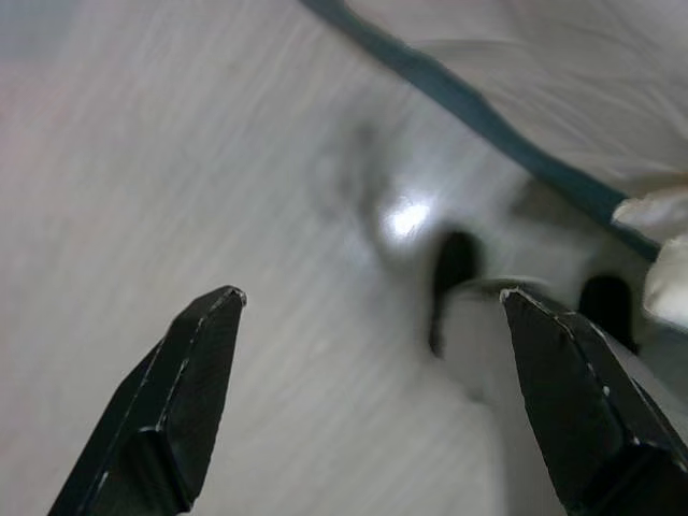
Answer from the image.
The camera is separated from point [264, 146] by 65 centimeters.
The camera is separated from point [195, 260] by 68 centimeters.
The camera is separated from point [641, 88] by 27 centimeters.
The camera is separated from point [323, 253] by 65 centimeters.
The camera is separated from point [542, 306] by 10 centimeters.
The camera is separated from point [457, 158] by 62 centimeters.
